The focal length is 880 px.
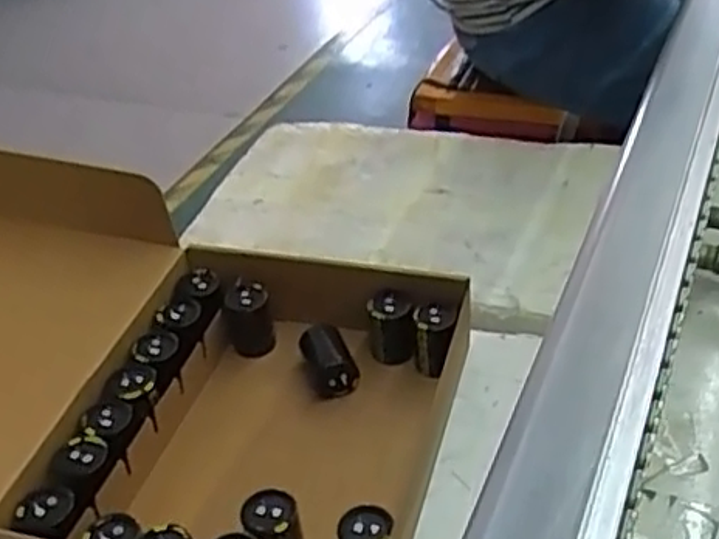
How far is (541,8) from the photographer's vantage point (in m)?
1.100

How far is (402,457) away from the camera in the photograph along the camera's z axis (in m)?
0.630

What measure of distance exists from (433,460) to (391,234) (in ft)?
0.927

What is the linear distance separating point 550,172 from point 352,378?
1.202ft

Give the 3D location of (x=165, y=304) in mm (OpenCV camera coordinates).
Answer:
(-159, 29, 723)

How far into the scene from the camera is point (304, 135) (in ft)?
3.403

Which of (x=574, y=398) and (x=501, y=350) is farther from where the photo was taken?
(x=501, y=350)

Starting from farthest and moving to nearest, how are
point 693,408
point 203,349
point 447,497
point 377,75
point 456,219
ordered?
point 377,75 > point 456,219 > point 203,349 > point 447,497 > point 693,408

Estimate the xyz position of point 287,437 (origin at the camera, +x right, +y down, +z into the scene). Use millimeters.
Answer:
(-54, 126, 651)

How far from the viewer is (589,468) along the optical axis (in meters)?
0.303

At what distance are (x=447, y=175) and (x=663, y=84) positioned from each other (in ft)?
1.204

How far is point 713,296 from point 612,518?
0.305 meters

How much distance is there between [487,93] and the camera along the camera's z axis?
4.026ft

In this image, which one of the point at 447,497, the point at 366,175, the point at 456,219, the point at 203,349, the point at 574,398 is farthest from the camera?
the point at 366,175

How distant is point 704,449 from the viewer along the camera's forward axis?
45.1 cm

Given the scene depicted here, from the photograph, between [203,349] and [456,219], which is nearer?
[203,349]

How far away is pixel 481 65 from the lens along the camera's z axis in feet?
4.078

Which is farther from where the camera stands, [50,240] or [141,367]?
[50,240]

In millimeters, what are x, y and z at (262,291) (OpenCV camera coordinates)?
(-79, 19, 722)

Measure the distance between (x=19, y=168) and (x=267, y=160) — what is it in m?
0.301

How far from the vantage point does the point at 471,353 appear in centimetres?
72.0

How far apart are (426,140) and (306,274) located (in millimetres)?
336

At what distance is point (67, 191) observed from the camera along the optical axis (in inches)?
29.96
